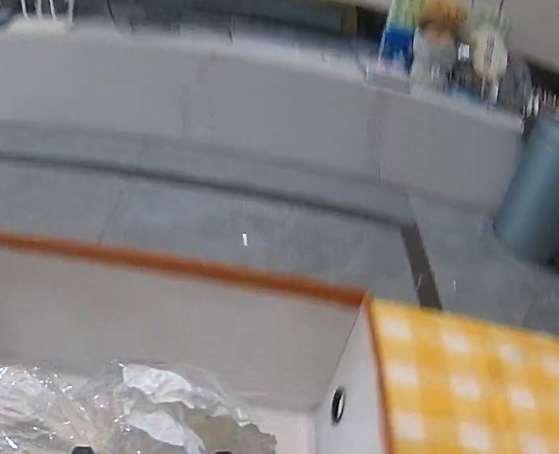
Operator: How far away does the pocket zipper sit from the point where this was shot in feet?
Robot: I can't tell, because I don't see any pocket zipper.
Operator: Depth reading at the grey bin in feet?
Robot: The photo places the grey bin at a depth of 4.7 ft.
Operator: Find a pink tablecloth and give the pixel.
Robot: No pink tablecloth in view, so I can't say.
